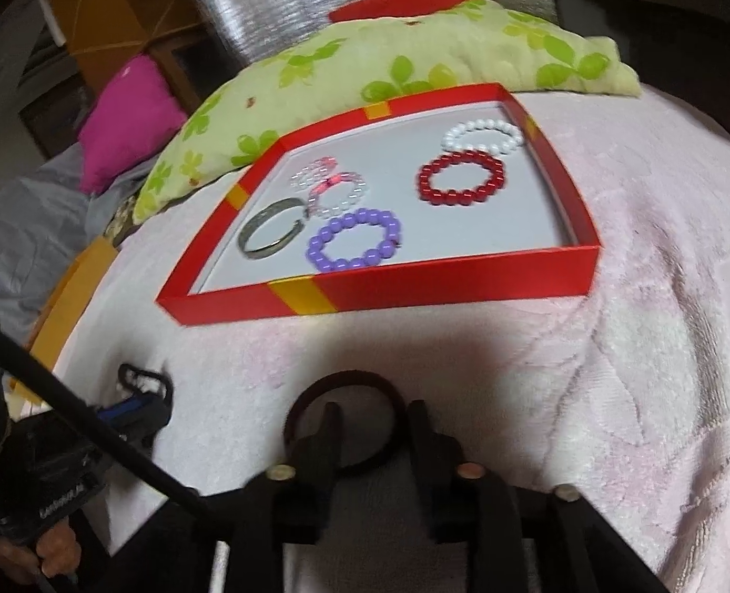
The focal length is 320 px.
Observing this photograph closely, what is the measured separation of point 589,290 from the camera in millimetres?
122

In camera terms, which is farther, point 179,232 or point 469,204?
point 179,232

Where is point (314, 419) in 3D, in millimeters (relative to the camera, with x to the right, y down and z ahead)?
(-23, 54, 134)

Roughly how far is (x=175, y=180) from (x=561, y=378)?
0.615m

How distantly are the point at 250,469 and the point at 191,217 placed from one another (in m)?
0.392

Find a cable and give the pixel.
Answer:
(76, 408)

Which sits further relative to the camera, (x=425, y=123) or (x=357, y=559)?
(x=425, y=123)

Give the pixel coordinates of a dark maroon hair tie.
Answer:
(344, 380)

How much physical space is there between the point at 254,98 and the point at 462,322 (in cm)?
45.9

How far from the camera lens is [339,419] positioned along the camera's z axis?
0.377 ft

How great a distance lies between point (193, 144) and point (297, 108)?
0.693ft

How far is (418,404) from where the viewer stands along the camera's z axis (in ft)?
0.366

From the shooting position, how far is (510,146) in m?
0.210

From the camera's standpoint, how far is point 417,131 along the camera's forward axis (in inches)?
11.11

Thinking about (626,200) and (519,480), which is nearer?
(519,480)

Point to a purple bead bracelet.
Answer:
[355, 240]

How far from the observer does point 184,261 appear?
231 mm

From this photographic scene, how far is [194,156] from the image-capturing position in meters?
0.456

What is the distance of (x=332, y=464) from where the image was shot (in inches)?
3.31

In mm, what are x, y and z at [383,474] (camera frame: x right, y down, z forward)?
(7, 66, 108)
